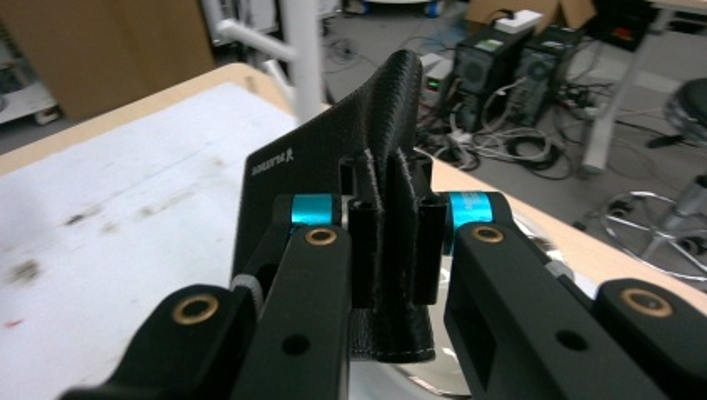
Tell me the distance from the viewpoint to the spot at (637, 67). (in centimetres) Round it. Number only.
135
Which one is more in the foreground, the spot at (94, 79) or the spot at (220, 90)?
spot at (220, 90)
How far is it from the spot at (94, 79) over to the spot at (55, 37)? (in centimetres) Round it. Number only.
21
